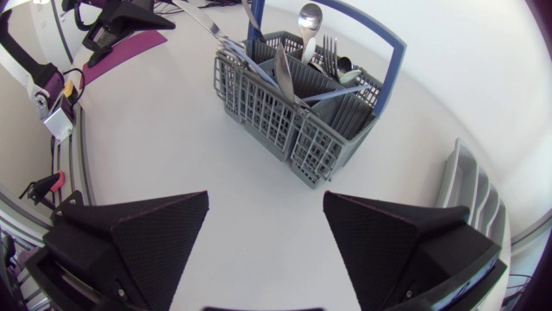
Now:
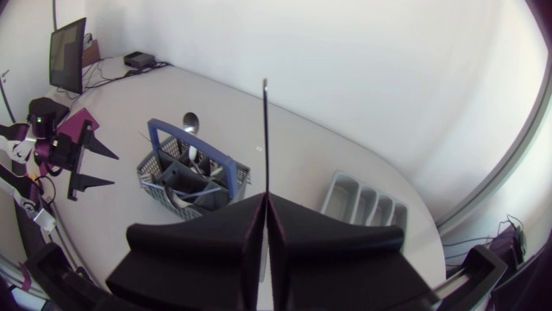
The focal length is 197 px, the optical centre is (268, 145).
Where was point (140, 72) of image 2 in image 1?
[223, 4]
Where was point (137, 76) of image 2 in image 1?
[220, 8]
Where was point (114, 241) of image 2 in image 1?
[144, 165]
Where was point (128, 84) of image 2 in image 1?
[209, 12]
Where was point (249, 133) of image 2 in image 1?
hidden
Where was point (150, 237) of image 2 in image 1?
on the gripper
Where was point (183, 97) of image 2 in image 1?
[277, 27]
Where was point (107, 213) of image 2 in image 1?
[148, 126]
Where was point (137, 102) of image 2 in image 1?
[220, 24]
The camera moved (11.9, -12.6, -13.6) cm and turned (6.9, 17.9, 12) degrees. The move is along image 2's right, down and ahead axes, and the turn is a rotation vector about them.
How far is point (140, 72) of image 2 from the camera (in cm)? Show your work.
Same point in image 1: (223, 4)
Lens distortion: too large to triangulate
Depth by eye ≈ 88.8 cm
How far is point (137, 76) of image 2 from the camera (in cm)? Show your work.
Same point in image 1: (220, 8)
Lens distortion: too large to triangulate
Depth by eye ≈ 86.7 cm
